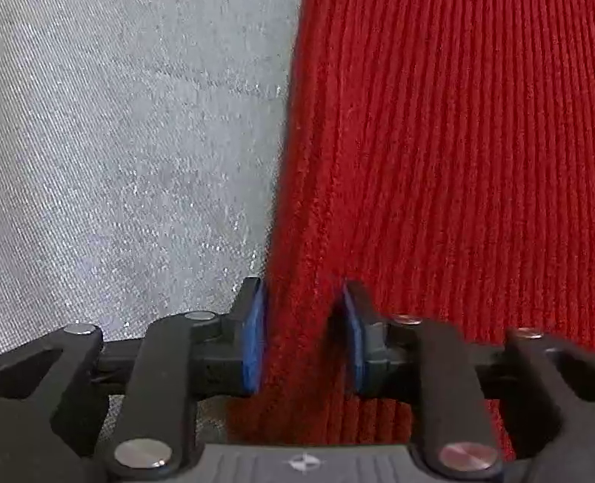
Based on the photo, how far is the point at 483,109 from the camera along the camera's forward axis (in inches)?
7.97

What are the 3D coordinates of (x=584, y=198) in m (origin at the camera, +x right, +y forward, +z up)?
(0.115, 0.200, 0.014)

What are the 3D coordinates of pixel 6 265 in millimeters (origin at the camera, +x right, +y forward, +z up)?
(-98, 167, -11)

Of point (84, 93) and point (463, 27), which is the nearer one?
point (84, 93)

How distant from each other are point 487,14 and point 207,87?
0.411 feet

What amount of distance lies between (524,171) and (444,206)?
0.04 m

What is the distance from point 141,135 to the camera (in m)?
0.19

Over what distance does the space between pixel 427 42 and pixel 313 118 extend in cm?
6.7

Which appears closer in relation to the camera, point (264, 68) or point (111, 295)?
point (111, 295)

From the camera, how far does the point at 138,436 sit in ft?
0.22

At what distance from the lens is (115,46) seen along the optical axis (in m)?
0.19

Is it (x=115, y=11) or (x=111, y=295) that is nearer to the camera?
(x=111, y=295)

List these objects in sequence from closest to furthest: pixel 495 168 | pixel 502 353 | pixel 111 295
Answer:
pixel 502 353
pixel 111 295
pixel 495 168

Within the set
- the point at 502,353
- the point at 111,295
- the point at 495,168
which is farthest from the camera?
the point at 495,168

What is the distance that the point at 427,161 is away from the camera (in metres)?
0.19

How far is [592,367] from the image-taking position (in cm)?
8.5

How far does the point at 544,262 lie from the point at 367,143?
0.08m

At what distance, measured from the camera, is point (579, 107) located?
0.21 metres

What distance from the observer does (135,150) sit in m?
0.18

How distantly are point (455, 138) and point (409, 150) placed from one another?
0.067ft

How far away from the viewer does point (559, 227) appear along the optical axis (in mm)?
193

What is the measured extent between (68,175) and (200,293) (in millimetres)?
61

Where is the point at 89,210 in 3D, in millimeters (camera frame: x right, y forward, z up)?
(-70, 177, 9)
